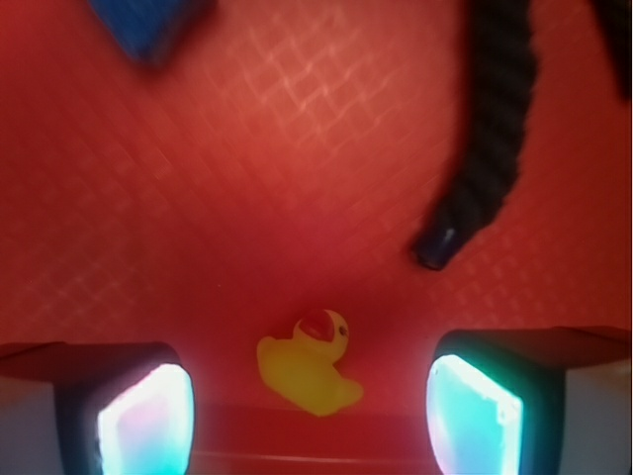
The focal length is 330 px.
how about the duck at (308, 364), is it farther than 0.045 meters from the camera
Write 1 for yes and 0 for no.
1

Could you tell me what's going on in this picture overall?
A small yellow toy duck with a red bill lies on a red surface with a woven-looking texture, between two brightly glowing gripper fingertips. Farther up there is a dark, ridged, curved object that looks a bit like a twisted cord, and part of something blue shows at the top left. Another dark shape is cut off at the top right corner.

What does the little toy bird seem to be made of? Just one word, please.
Rubber

